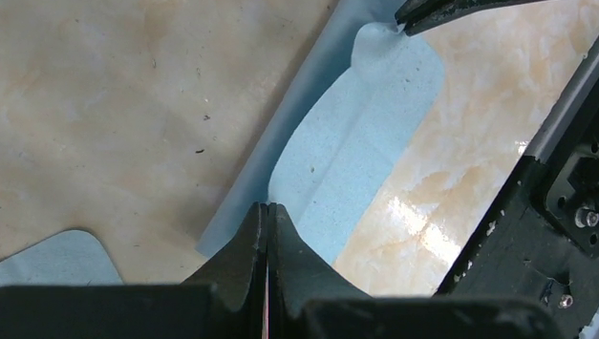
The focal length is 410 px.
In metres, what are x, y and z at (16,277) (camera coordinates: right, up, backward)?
(-0.103, -0.039, -0.142)

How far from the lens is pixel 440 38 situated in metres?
0.211

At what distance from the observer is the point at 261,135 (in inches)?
6.95

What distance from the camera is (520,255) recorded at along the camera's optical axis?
0.253 meters

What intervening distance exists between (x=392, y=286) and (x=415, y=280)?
0.015 metres

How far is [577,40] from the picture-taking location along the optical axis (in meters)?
0.255

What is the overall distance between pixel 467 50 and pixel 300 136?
0.367 ft

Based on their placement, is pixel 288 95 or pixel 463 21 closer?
pixel 288 95

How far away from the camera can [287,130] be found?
18.0cm

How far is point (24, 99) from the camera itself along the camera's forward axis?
0.448 ft

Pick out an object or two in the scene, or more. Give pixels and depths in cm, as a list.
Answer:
- doubled-over pale-blue cloth [354,133]: 19.6 cm

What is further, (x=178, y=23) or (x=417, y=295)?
(x=417, y=295)

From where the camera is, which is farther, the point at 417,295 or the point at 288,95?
the point at 417,295

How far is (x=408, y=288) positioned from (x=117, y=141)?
0.533ft

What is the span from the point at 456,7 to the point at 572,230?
0.616ft

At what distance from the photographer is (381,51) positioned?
0.584ft

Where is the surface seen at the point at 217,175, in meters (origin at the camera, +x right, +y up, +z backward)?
(-0.034, -0.002, -0.170)

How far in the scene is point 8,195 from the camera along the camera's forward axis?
0.453 feet
